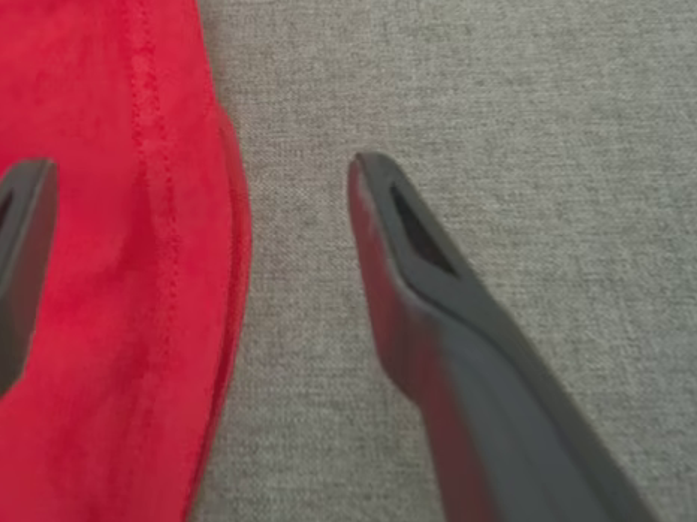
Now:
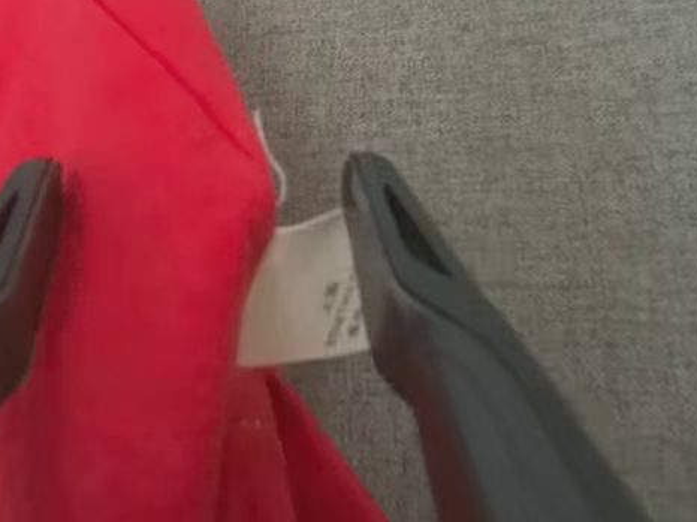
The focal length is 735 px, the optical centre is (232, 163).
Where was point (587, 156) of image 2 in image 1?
out of view
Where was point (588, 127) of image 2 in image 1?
out of view
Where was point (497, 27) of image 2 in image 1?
out of view
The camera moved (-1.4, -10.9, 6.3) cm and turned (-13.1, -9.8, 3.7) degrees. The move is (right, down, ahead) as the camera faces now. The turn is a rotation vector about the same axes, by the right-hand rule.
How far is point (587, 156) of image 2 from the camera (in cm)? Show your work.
Match in image 1: out of view, so can't triangulate
Depth by eye ≈ 12.7 cm
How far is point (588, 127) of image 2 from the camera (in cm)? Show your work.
Match in image 1: out of view, so can't triangulate
Depth by eye ≈ 12.9 cm
